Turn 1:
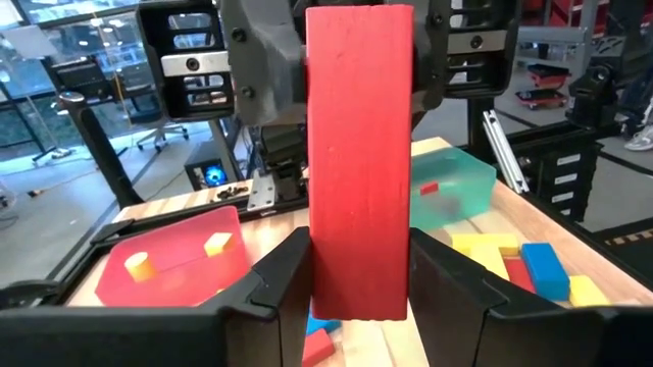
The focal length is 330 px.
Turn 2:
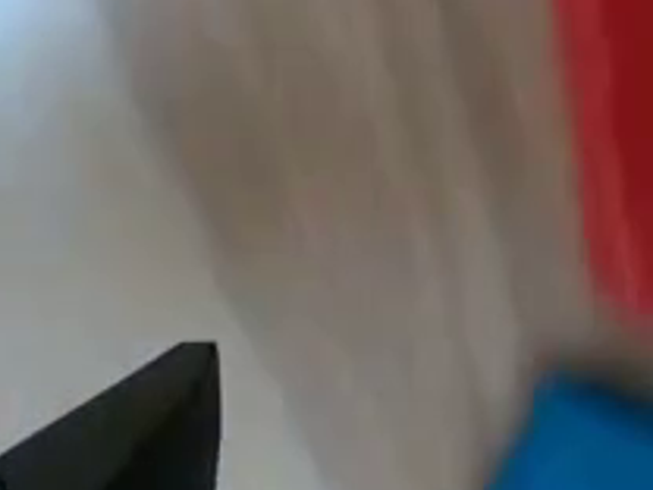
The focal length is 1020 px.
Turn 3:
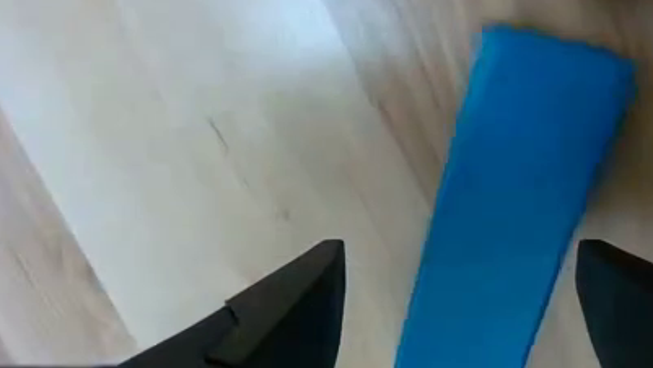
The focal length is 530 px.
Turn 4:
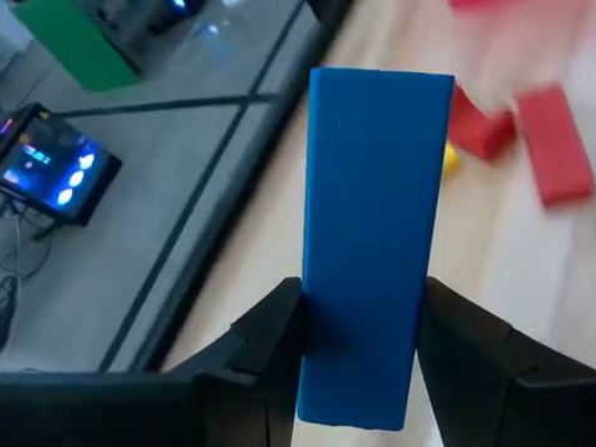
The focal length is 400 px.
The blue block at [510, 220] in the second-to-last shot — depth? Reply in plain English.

Looks like 0.4 feet.

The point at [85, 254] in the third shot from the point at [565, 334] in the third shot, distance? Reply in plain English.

Estimated: 0.4 feet.

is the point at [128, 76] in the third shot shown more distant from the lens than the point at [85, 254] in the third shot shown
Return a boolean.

False

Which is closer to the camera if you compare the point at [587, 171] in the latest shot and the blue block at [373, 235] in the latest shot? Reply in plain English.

Closer: the blue block at [373, 235] in the latest shot

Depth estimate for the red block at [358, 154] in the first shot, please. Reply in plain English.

Depth: 0.3 feet.

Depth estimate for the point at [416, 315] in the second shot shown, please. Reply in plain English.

That's 0.5 feet.

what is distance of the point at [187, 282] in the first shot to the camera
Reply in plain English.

The depth is 1.4 feet.

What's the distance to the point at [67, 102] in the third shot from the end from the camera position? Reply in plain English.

It's roughly 0.4 feet from the lens.

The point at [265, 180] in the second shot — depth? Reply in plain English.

About 0.5 feet from the camera.

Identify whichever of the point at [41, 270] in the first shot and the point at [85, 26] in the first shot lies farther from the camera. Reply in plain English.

The point at [85, 26] in the first shot is more distant.

